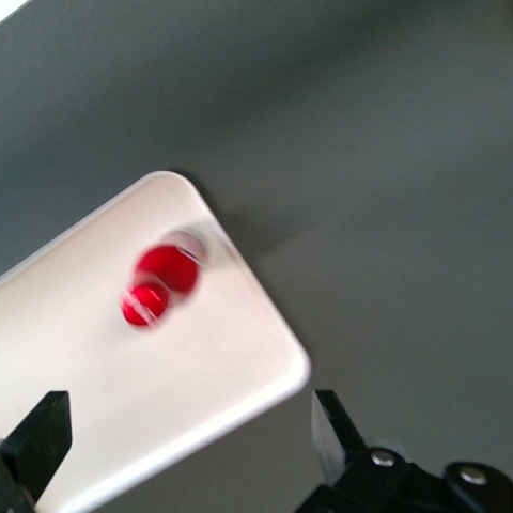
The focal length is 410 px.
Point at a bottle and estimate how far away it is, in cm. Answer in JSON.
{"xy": [157, 283], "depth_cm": 31.2}
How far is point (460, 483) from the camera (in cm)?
8.5
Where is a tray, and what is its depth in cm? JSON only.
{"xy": [27, 352], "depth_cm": 44.4}
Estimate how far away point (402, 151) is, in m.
0.40
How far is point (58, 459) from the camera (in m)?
0.13
